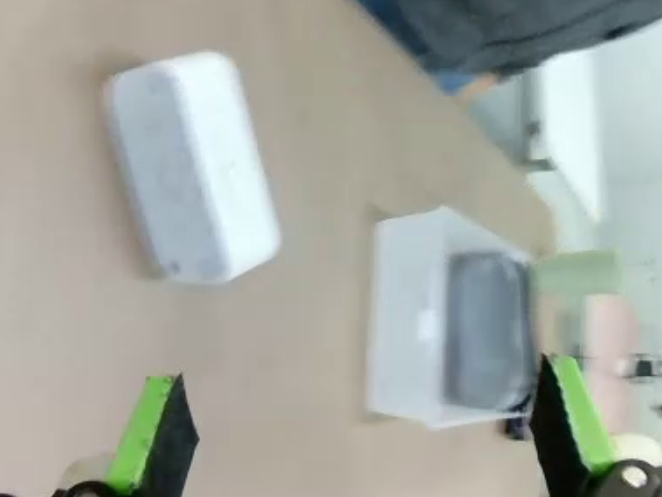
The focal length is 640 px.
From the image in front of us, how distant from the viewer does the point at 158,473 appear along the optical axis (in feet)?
0.373

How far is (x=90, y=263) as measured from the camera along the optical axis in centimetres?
36.2

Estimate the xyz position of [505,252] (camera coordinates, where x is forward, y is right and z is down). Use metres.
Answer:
(0.761, 0.214, 0.008)

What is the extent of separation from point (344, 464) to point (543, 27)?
54.0 cm

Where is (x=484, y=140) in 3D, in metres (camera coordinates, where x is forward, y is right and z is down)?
(0.919, 0.229, -0.158)

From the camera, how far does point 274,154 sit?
0.512 meters

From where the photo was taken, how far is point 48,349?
1.100 feet

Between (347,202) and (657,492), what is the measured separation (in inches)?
20.43

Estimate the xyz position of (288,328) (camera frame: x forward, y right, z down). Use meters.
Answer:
(0.516, -0.035, 0.065)

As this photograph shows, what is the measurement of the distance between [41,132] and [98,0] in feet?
0.330

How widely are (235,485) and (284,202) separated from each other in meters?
0.230

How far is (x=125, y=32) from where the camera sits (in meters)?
0.386

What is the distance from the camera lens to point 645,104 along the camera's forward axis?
268.8 cm

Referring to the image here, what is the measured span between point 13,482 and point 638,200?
10.125ft

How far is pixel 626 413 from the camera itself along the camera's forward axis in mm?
2656

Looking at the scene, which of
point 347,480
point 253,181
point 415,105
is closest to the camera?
point 253,181

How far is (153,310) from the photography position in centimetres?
40.1

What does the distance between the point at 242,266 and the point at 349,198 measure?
0.804 ft

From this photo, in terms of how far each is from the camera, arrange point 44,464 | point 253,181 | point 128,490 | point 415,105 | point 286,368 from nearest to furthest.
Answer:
point 128,490 < point 44,464 < point 253,181 < point 286,368 < point 415,105

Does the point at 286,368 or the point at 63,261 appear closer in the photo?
the point at 63,261

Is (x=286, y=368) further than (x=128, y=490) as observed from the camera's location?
Yes

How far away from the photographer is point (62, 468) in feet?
1.099

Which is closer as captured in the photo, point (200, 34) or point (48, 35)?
point (48, 35)
